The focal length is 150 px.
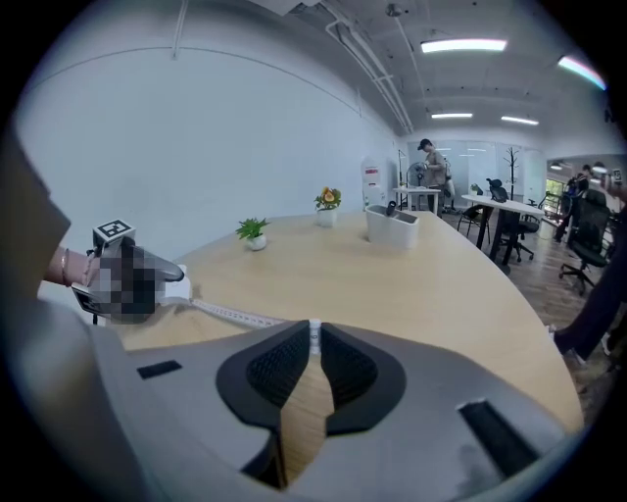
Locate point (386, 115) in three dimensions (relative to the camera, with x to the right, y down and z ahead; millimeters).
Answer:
(2125, -3798, 3188)

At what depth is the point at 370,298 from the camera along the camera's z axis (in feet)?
0.64

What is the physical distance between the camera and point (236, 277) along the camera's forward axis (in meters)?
0.30

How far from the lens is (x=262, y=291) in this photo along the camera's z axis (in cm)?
24.5

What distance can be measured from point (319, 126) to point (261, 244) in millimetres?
1646

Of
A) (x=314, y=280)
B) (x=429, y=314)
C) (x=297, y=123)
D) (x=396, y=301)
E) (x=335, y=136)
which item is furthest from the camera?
(x=335, y=136)

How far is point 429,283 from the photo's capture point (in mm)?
193

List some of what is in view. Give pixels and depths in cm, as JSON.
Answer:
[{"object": "tape", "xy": [230, 315], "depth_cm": 18.2}]

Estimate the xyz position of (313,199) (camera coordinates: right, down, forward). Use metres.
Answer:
(-0.004, -0.469, 1.460)

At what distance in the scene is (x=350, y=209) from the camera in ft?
6.76

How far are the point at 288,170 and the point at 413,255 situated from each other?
1.21 metres

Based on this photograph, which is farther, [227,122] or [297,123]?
[297,123]

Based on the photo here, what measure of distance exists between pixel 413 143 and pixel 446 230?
5711mm

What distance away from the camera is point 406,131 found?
3878mm

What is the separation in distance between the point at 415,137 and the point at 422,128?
39.5 centimetres

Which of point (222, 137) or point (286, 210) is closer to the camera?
point (222, 137)

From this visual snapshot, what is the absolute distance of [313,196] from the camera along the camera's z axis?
4.793 feet

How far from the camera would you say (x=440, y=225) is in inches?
16.71
